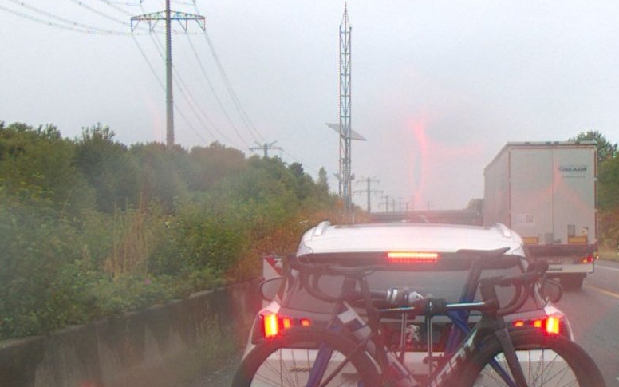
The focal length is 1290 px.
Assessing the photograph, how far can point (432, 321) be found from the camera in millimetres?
5946

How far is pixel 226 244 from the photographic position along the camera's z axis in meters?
18.1

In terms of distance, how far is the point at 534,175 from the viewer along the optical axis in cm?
3580

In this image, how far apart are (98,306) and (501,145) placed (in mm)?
26712

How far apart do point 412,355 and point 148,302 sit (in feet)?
21.7

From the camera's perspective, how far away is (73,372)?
9.58 m

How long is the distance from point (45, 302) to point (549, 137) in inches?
1099

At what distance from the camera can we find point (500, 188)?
39.8 m

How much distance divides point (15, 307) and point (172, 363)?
402cm

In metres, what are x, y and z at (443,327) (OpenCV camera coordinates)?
(0.63, 0.60, 6.06)

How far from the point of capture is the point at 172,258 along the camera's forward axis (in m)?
17.0

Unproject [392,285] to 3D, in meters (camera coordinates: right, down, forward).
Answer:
(0.41, 0.44, 6.40)

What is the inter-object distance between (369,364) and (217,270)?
12.1 m

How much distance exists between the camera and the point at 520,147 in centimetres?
3586

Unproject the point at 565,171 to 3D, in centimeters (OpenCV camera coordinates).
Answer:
(718, -60, 3572)

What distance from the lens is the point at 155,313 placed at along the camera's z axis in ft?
41.2

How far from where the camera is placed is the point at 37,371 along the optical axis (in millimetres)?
8680
